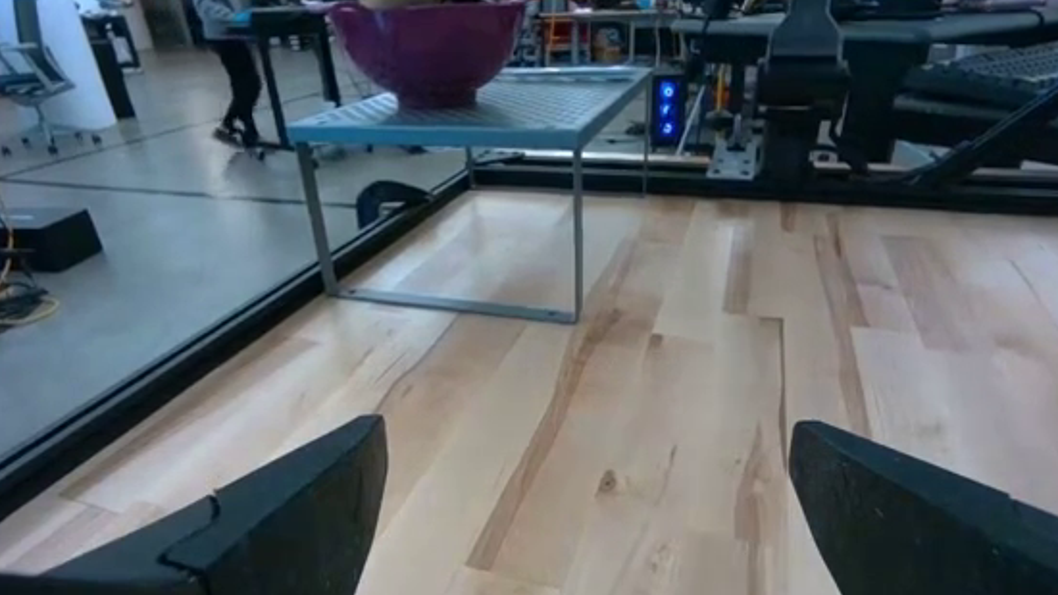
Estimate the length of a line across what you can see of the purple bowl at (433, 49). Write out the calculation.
True size: about 14.3 cm
Edge pixels: (349, 54), (510, 54)
Size in the image = 510 - 349 = 161 px
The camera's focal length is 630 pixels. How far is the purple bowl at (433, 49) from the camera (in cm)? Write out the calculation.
Depth = focal length * true size / size in the image = 630 * 14.3 / 161 = 56.0 cm
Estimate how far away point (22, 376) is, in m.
1.77
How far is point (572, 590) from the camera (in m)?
0.33
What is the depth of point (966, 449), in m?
0.42
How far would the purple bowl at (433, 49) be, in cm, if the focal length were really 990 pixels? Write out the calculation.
Depth = focal length * true size / size in the image = 990 * 14.3 / 161 = 87.9 cm
